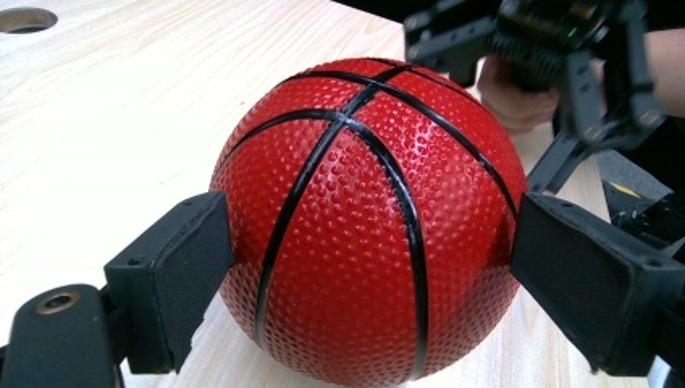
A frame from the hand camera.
lens-to-surface at 377,338 distance: 90 millimeters.
viewer distance to the surface at 331,99: 94 millimeters.
depth of the surface at 572,107: 165 millimeters.
the surface at 12,244 rearward offset from the surface at 328,128: 91 millimeters.
shallower of the surface at 563,50 and the surface at 217,75: The surface at 563,50.
spatial distance the surface at 377,338 to the surface at 572,107: 147 millimeters.
